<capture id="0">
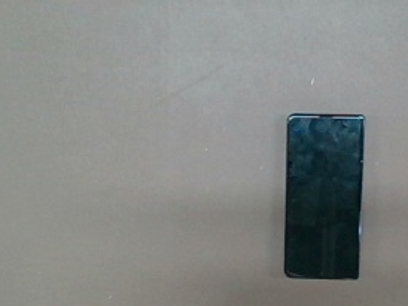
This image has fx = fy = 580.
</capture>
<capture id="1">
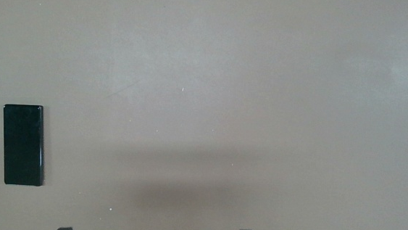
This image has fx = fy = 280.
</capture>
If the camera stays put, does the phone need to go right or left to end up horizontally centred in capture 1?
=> right
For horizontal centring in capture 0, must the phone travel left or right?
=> left
